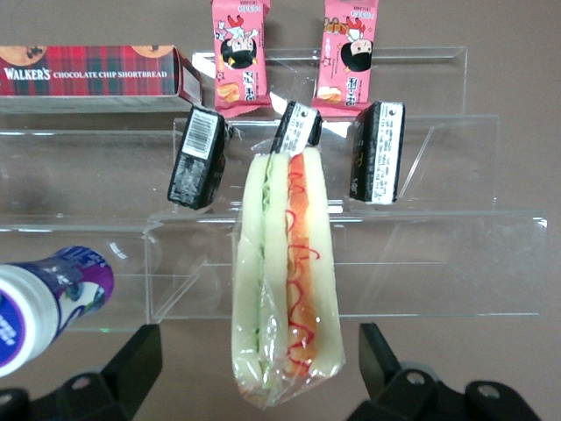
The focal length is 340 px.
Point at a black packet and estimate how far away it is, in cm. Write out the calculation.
Location: (380, 123)
Opposite edges: (373, 204), (381, 101)
Apparent size = √((381 − 373)² + (204 − 101)²) = 103 px
True size ≈ 7.4 cm
Distance = focal length × true size ÷ apparent size = 340 × 7.4 ÷ 103 = 24.4 cm
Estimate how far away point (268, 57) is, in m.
0.377
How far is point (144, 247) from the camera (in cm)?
24.9
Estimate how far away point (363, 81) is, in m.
0.317
